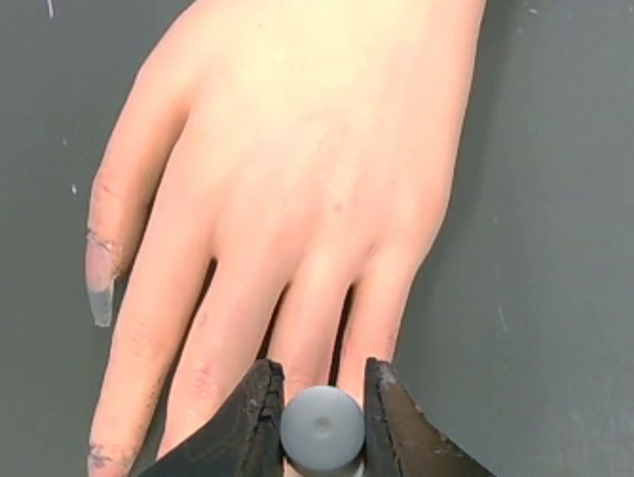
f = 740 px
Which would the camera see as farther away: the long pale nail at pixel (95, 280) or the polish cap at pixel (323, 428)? the long pale nail
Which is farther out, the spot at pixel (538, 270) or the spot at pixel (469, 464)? the spot at pixel (538, 270)
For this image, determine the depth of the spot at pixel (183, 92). ~18.9 centimeters
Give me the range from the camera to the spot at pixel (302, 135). ~17.8 centimeters
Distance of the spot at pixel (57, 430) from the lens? ~21.2 centimeters
